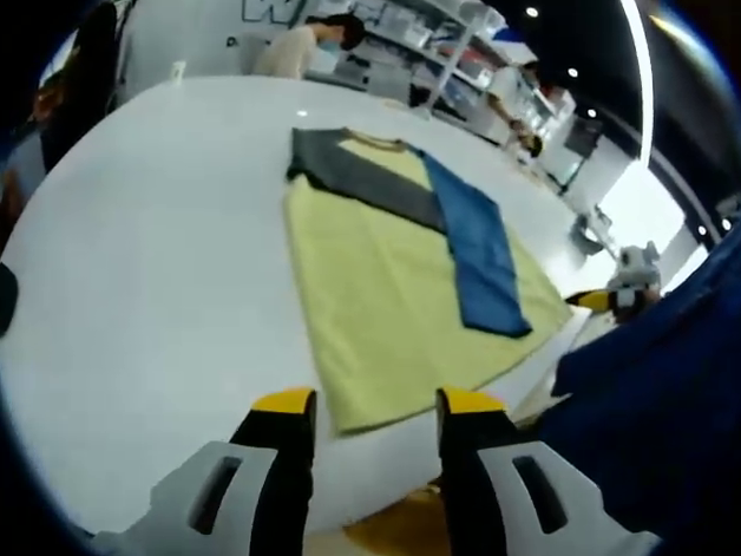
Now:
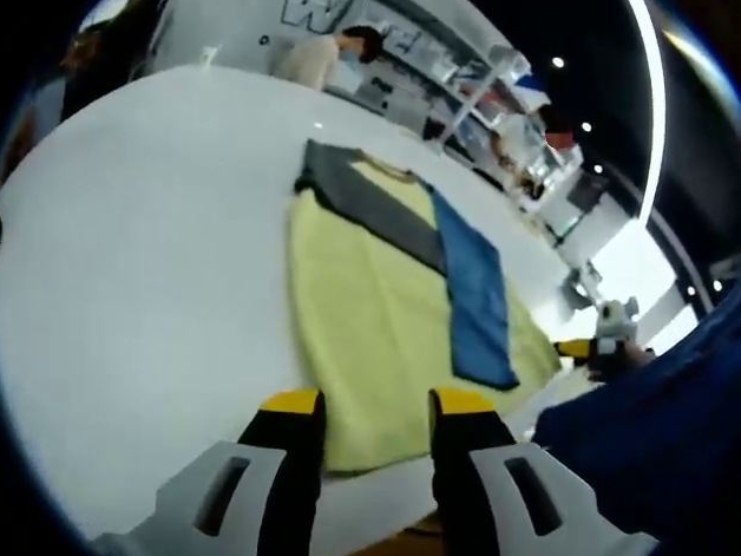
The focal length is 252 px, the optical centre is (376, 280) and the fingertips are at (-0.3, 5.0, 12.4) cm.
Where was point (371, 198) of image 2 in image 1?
[362, 173]
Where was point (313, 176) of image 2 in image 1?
[303, 162]
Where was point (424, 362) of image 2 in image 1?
[432, 319]
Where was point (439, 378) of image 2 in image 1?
[449, 332]
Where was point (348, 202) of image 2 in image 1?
[340, 180]
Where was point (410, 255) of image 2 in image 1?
[407, 219]
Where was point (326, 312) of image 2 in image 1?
[330, 285]
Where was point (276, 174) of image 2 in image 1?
[266, 167]
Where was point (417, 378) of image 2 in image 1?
[426, 333]
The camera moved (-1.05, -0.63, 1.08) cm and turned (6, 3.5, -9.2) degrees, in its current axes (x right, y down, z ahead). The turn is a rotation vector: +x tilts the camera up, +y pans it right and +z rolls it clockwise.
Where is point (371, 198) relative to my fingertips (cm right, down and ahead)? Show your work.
Match in image 1: (362, 173)
Lens distortion: small
With the camera's turn undone = (362, 173) rotated by (-6, -3.5, 9.2) degrees = (362, 201)
Shift in x = 362 - 371 = -9 px, too small to triangulate
Depth ~ 30.3 cm
Right of the camera ~ -0.7 cm
Down from the camera ~ -10.2 cm
From the fingertips = (right, down, depth) - fingertips = (-0.7, -10.2, 30.3) - (-0.3, 5.0, 12.4) = (-0.4, -15.2, 17.9) cm
Between the fingers? no
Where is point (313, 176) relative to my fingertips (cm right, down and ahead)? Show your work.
Match in image 1: (303, 162)
Lens distortion: too large to triangulate
Depth ~ 24.7 cm
Right of the camera ~ -6.8 cm
Down from the camera ~ -11.1 cm
From the fingertips = (right, down, depth) - fingertips = (-6.8, -11.1, 24.7) - (-0.3, 5.0, 12.4) = (-6.5, -16.1, 12.3) cm
Between the fingers? no
